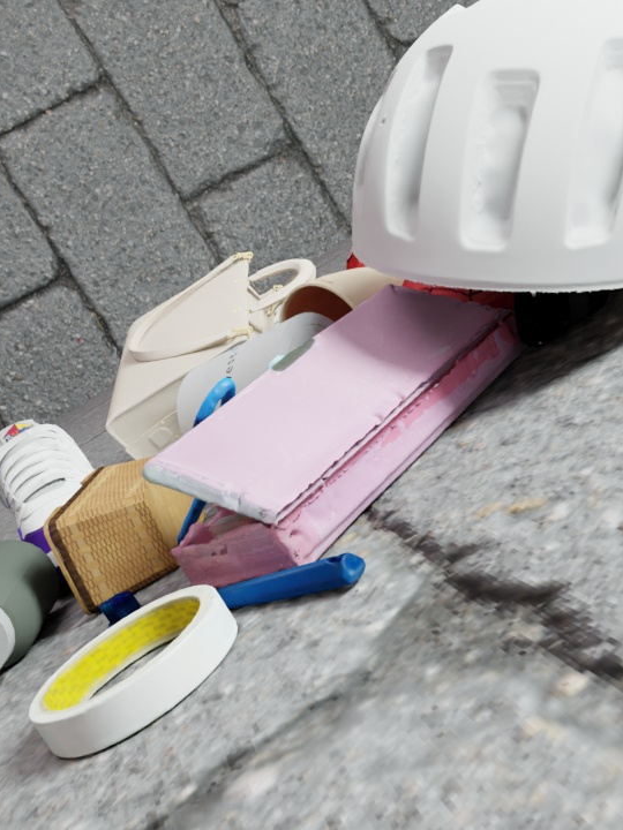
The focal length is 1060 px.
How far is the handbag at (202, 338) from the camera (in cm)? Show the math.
Edges: (302, 259), (132, 458)
Real size across the view ≈ 22.6 cm
Size in pixels = √((302 − 132)² + (458 − 259)²) = 262 px
Distance from the camera = focal length × real size / size in pixels = 1060 × 22.6 / 262 = 91.4 cm
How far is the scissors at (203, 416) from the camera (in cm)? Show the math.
Edges: (280, 354), (177, 544)
Real size across the view ≈ 12.4 cm
Size in pixels = √((280 − 177)² + (544 − 354)²) = 216 px
Distance from the camera = focal length × real size / size in pixels = 1060 × 12.4 / 216 = 60.9 cm
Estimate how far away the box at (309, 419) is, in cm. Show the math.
Edges: (176, 562), (507, 311)
Real size across the view ≈ 22.0 cm
Size in pixels = √((507 − 176)² + (562 − 311)²) = 415 px
Distance from the camera = focal length × real size / size in pixels = 1060 × 22.0 / 415 = 56.2 cm
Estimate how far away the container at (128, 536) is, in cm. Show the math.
Edges: (60, 567), (191, 497)
Real size across the view ≈ 9.1 cm
Size in pixels = √((191 − 60)² + (567 − 497)²) = 149 px
Distance from the camera = focal length × real size / size in pixels = 1060 × 9.1 / 149 = 64.7 cm
